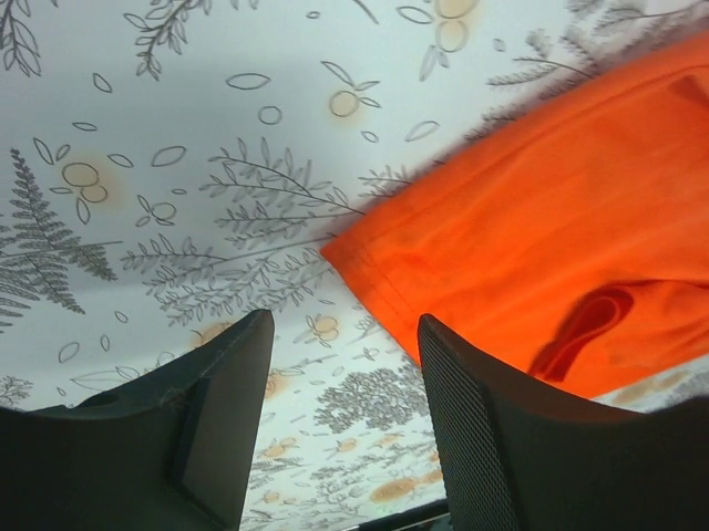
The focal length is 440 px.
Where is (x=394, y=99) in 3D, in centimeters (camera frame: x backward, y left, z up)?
(-13.4, -1.5, 5.3)

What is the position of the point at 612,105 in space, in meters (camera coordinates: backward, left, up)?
(-0.142, -0.088, 0.054)

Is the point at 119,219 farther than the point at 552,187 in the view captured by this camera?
No

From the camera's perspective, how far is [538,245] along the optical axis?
194 millimetres

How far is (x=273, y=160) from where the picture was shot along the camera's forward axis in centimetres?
13.6

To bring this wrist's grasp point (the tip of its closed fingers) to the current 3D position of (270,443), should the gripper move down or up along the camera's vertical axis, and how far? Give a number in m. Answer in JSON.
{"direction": "down", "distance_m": 0.080}

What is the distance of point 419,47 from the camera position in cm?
12.6

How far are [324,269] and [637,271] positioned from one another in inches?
6.83

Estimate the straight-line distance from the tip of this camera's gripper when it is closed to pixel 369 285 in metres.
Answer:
0.032

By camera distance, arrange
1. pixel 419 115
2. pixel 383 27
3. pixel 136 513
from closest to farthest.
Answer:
pixel 136 513
pixel 383 27
pixel 419 115

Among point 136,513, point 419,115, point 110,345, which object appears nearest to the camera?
point 136,513

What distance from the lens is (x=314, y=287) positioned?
176 mm

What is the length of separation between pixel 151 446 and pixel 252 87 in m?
0.096

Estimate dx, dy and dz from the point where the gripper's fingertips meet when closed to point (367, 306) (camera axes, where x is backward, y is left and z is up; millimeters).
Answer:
(-36, -10, 2)

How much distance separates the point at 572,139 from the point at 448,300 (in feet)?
0.275

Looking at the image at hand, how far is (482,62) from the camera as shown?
13.4 cm

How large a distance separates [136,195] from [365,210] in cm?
7.6

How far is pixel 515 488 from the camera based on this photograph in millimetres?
64

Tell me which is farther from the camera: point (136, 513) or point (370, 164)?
point (370, 164)

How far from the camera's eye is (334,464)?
286 millimetres

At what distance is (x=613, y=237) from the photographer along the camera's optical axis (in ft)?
0.668

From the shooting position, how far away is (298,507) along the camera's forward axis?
1.034 feet

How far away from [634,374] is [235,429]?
1.011 feet

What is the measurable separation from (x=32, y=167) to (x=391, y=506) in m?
0.364

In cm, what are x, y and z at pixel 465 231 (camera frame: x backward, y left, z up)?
(-17.7, -4.9, 1.5)

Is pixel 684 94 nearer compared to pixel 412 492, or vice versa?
pixel 684 94

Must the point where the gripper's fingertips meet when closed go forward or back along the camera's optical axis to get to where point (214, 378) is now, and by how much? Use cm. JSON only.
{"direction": "back", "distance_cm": 6.1}
